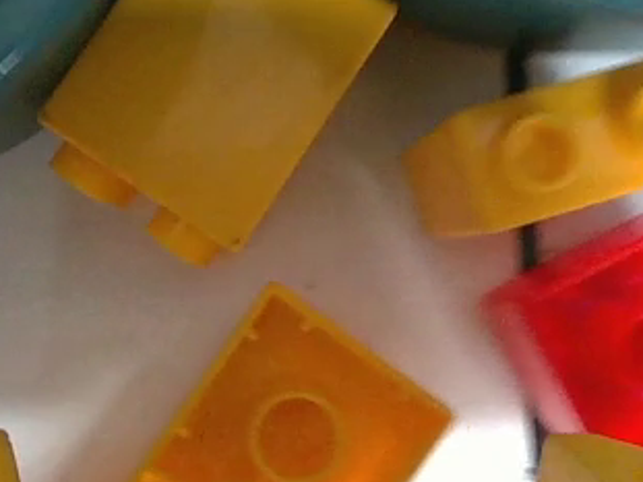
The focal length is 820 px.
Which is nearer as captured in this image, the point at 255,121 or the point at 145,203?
the point at 255,121

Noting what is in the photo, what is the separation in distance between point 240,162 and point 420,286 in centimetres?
4.5

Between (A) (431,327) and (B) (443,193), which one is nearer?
(B) (443,193)

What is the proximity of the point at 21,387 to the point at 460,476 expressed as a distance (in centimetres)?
7.3

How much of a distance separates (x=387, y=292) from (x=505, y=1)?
2.26 inches

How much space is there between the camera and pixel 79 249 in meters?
0.133

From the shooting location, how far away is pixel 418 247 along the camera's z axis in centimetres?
13.7

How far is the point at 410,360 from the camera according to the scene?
13.7cm

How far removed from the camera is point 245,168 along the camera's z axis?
0.344 feet

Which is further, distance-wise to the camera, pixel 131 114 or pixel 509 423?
pixel 509 423

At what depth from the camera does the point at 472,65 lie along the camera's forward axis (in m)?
0.138

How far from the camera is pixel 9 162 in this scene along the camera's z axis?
132 mm

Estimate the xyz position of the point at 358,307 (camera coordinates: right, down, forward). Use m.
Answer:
(0.006, 0.011, 0.136)

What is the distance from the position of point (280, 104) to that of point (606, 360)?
5.7cm

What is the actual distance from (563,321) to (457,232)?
19 millimetres

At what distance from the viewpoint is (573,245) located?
0.456 ft

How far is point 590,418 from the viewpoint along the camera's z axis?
0.382 feet

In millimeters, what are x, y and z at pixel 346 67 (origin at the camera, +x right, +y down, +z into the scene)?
(3, -23, 106)

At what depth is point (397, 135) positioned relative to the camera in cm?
13.7

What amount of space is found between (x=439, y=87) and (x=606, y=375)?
0.172 ft

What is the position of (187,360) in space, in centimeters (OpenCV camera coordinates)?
(-2.2, 1.9, 13.4)
